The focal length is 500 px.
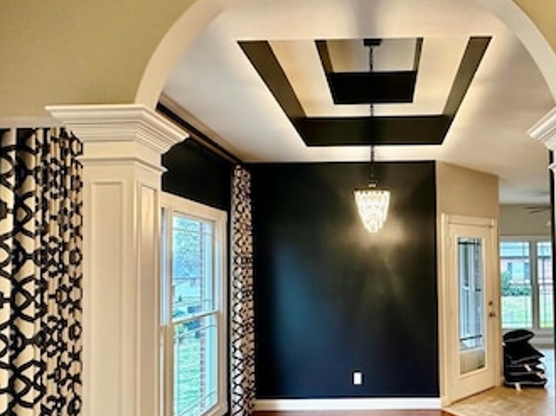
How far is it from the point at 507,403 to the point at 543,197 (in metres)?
4.48

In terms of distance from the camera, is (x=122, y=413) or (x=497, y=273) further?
(x=497, y=273)

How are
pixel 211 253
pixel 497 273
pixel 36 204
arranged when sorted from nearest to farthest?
pixel 36 204
pixel 211 253
pixel 497 273

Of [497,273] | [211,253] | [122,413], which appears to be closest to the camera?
[122,413]

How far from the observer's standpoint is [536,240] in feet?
31.1

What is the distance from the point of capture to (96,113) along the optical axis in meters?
1.70

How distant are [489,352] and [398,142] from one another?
3095 millimetres

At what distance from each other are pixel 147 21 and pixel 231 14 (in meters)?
0.84

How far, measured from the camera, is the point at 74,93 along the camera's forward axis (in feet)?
5.93

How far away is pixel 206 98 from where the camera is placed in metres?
3.79

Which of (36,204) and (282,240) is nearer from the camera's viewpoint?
(36,204)

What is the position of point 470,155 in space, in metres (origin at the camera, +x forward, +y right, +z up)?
(5.24, 2.11, 0.57)

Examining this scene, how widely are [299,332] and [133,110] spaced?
4.32m

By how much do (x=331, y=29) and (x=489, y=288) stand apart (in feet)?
15.0

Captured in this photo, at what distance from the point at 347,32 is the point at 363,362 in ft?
12.6

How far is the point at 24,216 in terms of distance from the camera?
2.21 metres

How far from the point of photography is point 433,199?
5.50m

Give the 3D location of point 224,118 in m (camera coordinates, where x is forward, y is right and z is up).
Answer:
(4.24, -0.38, 0.69)

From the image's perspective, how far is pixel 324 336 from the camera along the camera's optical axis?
5.52 m

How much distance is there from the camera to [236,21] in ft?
8.56

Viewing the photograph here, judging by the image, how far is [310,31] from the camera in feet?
8.71

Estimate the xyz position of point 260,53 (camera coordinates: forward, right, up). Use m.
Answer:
(3.11, -0.07, 0.89)

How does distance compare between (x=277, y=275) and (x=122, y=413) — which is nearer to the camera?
(x=122, y=413)
